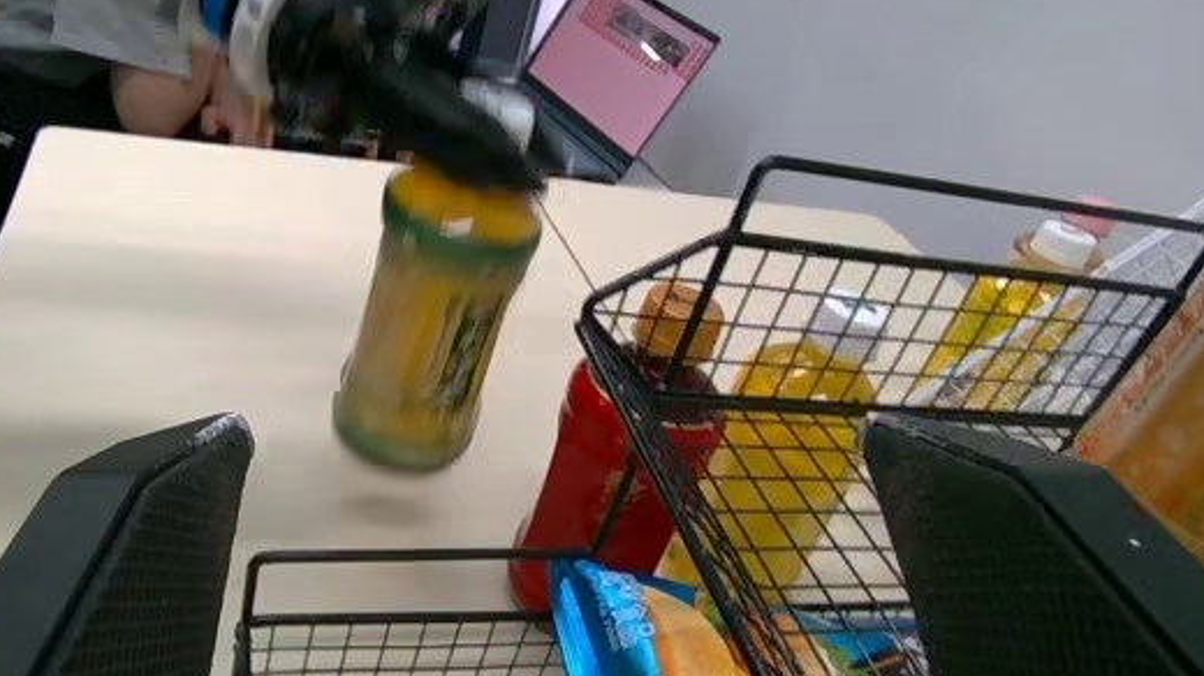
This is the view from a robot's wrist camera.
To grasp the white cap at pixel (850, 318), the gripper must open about 2.4 centimetres.
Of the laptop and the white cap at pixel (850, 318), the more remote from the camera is the laptop.
